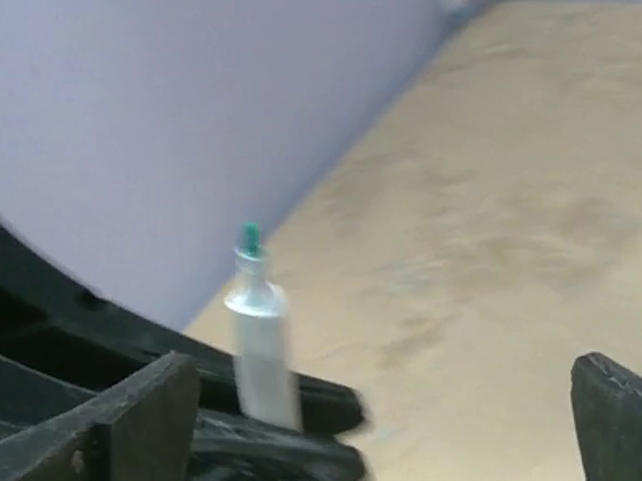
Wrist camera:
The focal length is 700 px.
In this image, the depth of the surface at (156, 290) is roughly 30.6 inches.
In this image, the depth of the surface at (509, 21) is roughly 30.2 inches.
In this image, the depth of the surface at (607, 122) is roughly 22.2 inches.
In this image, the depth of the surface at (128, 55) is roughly 27.9 inches.
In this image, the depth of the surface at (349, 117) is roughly 32.8 inches.
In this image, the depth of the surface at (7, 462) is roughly 3.6 inches.
